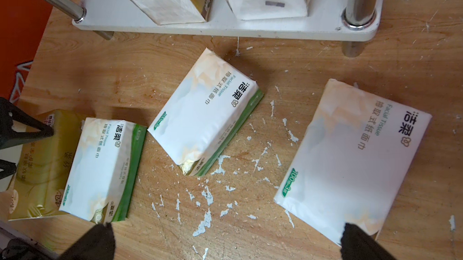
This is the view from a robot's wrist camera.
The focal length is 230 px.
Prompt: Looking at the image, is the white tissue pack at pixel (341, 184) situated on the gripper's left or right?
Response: right

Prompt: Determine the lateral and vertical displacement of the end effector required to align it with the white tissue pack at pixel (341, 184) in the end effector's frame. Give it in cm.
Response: 9.9 cm to the right, 6.3 cm down

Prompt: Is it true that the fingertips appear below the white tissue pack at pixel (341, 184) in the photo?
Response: yes

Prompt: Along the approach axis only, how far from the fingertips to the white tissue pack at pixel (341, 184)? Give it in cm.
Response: 9.6 cm

